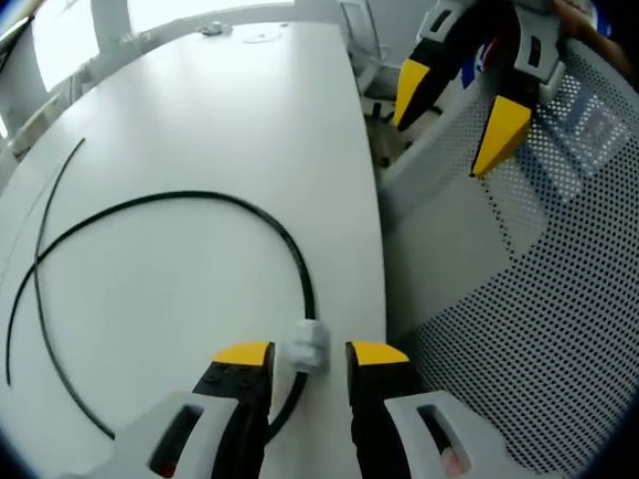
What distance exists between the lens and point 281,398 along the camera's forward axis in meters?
0.117

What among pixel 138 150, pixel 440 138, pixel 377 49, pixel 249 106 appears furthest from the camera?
pixel 377 49

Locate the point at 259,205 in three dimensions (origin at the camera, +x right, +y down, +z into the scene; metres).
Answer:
(-0.051, -0.029, 0.193)

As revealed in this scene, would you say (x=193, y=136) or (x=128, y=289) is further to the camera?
(x=193, y=136)

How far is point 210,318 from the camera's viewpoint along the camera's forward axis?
140mm

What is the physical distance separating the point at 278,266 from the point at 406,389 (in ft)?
0.398

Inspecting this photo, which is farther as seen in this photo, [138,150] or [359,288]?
[138,150]

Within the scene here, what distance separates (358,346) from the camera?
9.9cm

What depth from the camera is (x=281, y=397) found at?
11.8 cm

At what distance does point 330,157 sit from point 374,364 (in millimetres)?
205

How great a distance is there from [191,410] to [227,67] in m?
0.606

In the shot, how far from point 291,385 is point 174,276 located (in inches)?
4.55

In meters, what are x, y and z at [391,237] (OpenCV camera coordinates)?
(0.065, -0.001, 0.204)

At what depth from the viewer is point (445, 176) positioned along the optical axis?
160mm

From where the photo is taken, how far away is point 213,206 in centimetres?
18.9

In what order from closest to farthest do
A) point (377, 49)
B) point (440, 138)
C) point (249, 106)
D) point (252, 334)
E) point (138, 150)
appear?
1. point (252, 334)
2. point (440, 138)
3. point (138, 150)
4. point (249, 106)
5. point (377, 49)

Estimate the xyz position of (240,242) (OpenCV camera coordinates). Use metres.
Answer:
(-0.061, 0.002, 0.173)

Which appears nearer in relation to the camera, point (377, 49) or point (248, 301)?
point (248, 301)

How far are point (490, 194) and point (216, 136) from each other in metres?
0.286

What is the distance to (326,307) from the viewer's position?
15.3 centimetres

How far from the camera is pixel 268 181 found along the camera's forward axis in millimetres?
209

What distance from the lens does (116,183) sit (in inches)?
7.77

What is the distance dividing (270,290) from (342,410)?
94mm
